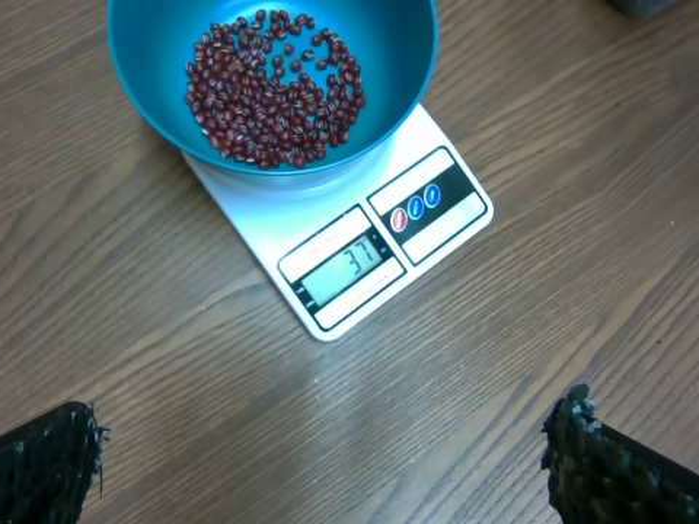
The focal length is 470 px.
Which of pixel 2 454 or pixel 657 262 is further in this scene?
pixel 657 262

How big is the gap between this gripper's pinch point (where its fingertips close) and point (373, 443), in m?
0.23

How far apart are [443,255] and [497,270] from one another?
0.05m

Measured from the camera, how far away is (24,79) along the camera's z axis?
319mm

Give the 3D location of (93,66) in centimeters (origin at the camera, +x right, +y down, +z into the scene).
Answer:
(-18.2, -14.0, 32.7)

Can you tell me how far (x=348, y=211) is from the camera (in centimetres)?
30.7

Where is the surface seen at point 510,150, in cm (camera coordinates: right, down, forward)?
(11.8, -8.2, 35.4)

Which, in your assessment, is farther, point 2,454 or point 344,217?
point 344,217

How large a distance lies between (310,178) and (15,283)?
20.3cm

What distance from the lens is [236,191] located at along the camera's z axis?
297mm

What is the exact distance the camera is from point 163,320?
0.989 ft

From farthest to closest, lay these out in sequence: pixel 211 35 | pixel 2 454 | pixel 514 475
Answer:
pixel 514 475
pixel 211 35
pixel 2 454

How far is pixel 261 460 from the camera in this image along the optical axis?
11.58 inches

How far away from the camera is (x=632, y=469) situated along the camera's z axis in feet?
0.24

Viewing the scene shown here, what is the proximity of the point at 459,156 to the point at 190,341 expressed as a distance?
22.8 centimetres

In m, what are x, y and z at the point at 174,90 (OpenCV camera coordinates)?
(-0.105, -0.102, 0.277)

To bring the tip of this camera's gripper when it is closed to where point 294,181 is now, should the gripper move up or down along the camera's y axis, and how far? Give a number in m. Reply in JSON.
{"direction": "up", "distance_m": 0.082}

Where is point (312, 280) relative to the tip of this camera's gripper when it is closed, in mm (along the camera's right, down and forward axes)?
(-19, -22, 205)

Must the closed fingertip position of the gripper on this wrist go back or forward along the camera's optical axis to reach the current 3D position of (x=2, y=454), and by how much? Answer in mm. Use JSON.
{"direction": "back", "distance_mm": 28}

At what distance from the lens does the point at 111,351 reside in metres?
0.29

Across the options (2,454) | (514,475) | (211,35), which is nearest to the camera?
(2,454)

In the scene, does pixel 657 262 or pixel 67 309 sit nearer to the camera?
pixel 67 309

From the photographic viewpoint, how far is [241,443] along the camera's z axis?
0.966 feet

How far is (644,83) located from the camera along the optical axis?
380 mm

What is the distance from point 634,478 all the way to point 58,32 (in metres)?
0.41

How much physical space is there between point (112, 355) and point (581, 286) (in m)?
0.32

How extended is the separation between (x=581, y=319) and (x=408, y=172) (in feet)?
0.53
